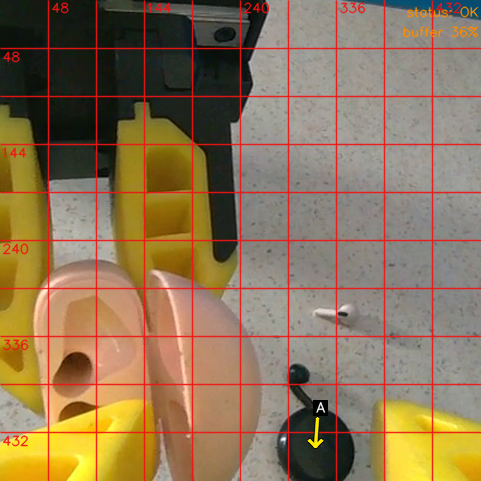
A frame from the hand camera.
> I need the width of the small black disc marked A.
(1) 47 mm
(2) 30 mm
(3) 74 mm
(1) 47 mm
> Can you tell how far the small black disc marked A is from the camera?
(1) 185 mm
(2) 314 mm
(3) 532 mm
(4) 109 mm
(2) 314 mm
